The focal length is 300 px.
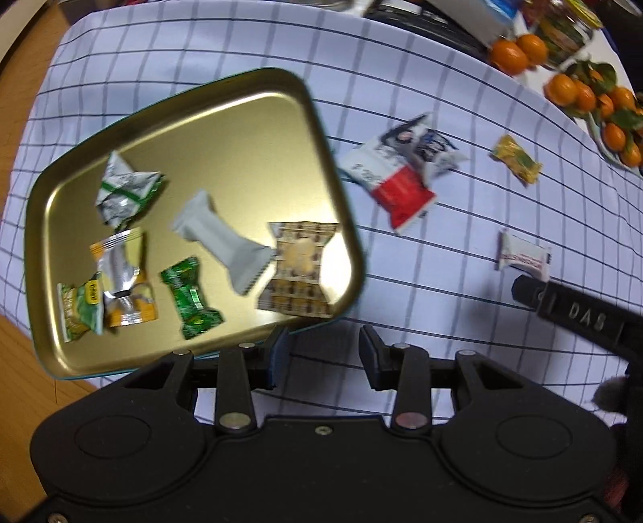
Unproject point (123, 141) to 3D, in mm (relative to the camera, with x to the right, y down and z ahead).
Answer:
(-191, -115, 220)

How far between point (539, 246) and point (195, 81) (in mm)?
349

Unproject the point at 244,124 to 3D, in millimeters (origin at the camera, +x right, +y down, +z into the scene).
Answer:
(-69, -118, 232)

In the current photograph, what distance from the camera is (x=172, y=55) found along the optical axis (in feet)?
0.679

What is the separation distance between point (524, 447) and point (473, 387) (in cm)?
2.7

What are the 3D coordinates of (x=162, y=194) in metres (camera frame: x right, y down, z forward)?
(-0.138, -0.057, 0.224)

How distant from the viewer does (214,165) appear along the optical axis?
0.749ft

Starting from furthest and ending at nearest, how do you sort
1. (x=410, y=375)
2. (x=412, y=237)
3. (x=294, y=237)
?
1. (x=412, y=237)
2. (x=294, y=237)
3. (x=410, y=375)

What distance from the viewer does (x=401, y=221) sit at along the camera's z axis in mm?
223

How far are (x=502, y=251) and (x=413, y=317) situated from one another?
9.7 cm

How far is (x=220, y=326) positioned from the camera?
0.704 feet

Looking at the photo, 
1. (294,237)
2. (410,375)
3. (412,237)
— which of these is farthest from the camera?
(412,237)

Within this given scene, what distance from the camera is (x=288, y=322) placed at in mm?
215

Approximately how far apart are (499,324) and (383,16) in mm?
318

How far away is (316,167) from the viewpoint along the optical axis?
0.759ft

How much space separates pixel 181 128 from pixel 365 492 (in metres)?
0.282

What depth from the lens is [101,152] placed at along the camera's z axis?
8.60 inches

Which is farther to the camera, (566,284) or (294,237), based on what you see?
(566,284)

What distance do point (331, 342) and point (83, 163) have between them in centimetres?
29.4

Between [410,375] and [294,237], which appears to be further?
[294,237]

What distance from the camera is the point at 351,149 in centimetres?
23.5

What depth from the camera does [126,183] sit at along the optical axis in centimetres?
19.5

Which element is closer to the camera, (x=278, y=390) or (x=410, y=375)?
(x=410, y=375)
